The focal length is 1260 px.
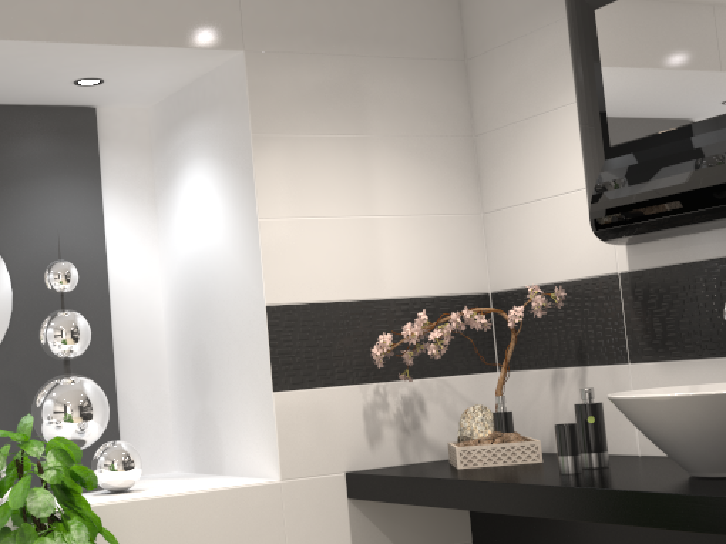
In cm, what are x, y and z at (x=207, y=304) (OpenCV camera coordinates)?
(-55, 11, 443)

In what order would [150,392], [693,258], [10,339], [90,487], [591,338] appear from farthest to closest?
[150,392] → [10,339] → [591,338] → [693,258] → [90,487]

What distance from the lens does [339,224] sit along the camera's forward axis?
4.23 metres

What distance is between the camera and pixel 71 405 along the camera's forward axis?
4.08 meters

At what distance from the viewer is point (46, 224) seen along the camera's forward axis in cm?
454

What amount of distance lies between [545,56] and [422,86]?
47 centimetres

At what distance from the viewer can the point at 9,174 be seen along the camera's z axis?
14.7ft

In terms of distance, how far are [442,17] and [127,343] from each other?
1664 millimetres

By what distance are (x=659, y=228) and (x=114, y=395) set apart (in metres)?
2.07

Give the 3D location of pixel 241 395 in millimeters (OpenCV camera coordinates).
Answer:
(-410, 414, 4230)

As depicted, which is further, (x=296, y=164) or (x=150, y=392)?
(x=150, y=392)

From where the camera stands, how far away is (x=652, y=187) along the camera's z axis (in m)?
3.53

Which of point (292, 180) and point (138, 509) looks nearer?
point (138, 509)

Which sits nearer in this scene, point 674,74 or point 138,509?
point 674,74

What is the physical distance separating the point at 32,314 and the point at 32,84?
0.83 metres

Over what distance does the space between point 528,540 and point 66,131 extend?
2190 millimetres

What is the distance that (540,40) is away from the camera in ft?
13.9

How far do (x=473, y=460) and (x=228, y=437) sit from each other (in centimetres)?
88

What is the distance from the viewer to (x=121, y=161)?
4.75 m

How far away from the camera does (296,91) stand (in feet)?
13.8

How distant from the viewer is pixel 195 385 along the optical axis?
4543mm

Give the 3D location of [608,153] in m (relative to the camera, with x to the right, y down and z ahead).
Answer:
(0.69, -0.34, 3.63)

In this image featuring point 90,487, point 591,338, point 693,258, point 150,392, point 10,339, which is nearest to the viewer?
point 90,487
